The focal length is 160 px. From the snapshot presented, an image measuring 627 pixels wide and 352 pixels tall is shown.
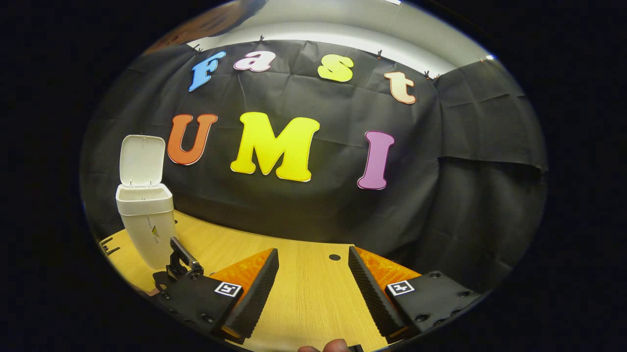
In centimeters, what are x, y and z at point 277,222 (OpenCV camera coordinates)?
(-18.7, 23.5, 73.1)

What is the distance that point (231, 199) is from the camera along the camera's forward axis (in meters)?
0.669

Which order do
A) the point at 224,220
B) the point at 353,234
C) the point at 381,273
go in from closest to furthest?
the point at 381,273
the point at 224,220
the point at 353,234

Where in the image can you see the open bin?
(145, 220)

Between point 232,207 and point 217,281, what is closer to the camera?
point 217,281

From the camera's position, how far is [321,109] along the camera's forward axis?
2.265ft

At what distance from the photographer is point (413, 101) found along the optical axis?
74.5 cm

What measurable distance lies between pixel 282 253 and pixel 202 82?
114.2 cm

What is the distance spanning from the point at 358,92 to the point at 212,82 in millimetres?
830

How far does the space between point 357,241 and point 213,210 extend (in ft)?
2.635

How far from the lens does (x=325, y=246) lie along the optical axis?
0.747 m

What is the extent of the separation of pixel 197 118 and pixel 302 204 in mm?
756

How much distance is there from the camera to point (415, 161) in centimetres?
76.2

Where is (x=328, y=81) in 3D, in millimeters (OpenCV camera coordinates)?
(72, -605, 696)

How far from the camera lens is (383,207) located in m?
0.780

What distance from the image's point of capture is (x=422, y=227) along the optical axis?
30.25 inches

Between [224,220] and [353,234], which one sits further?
[353,234]

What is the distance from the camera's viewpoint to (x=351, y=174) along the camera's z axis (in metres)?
0.722
